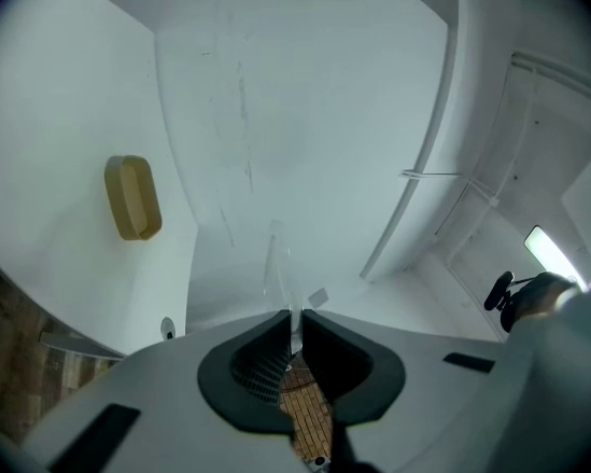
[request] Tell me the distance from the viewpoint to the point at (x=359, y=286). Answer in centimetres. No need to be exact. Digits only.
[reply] 177
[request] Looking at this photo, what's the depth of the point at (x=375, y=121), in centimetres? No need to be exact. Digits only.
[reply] 63
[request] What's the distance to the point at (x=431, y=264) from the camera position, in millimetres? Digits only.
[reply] 1806
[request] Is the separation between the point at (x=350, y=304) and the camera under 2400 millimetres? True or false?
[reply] True.
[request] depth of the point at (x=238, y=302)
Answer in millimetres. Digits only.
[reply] 1319
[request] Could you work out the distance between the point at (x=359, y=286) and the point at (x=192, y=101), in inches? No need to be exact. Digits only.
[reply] 80
